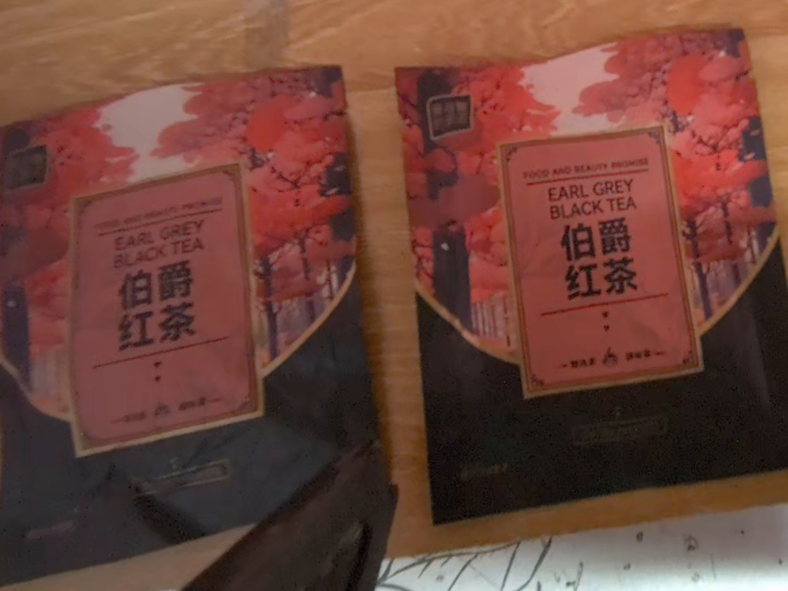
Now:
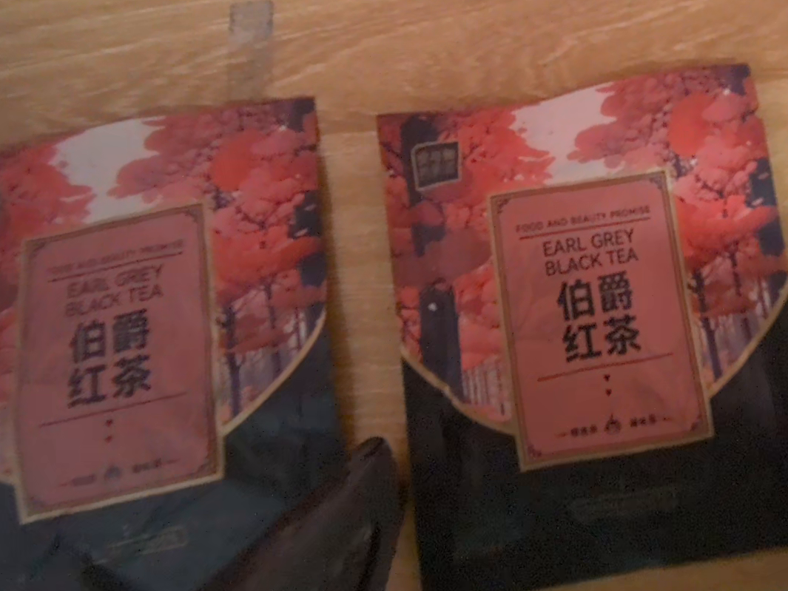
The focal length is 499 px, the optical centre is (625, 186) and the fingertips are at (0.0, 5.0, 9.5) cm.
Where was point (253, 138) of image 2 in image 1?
[285, 104]
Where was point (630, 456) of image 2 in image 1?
[625, 387]
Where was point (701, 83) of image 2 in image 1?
[698, 45]
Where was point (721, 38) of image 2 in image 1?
out of view
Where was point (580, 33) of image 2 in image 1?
out of view
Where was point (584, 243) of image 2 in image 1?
[587, 190]
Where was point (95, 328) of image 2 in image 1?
[141, 277]
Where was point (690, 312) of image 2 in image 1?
[684, 257]
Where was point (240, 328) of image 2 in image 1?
[276, 278]
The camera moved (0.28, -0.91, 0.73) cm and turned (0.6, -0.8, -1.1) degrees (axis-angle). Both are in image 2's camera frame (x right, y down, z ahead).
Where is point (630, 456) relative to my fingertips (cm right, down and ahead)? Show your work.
Same point in image 1: (625, 387)
Lens distortion: small
With the camera's turn undone = (625, 387) rotated by (-0.6, 0.8, 1.1) degrees = (628, 393)
Shift in y = 393 - 456 = -63 px
Pixels from centre = 393 - 186 = 207 px
Depth = (focal length · move down - pixels from centre · move ahead) / shift = (499 · (-0.91) - 207 · 0.73) / (-63) = (-454.09 - 151.11) / (-63) = -605.2 / (-63) = 9.6 cm
Right of the camera ≈ 0.1 cm
Down from the camera ≈ 4.9 cm
Offset = (right, down, depth) - fingertips = (0.1, 4.9, 9.6) - (0.0, 5.0, 9.5) = (0.1, -0.1, 0.1) cm
If I closed now, would that point be between the fingertips? yes
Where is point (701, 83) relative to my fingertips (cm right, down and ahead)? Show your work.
Same point in image 1: (698, 45)
Lens distortion: small, but non-square pixels can throw off triangulation
Depth by eye ≈ 10.5 cm
Right of the camera ≈ 1.6 cm
Down from the camera ≈ -2.0 cm
Offset = (right, down, depth) - fingertips = (1.6, -2.0, 10.5) - (0.0, 5.0, 9.5) = (1.6, -7.0, 1.0) cm
If I closed now, would that point be between the fingertips? no
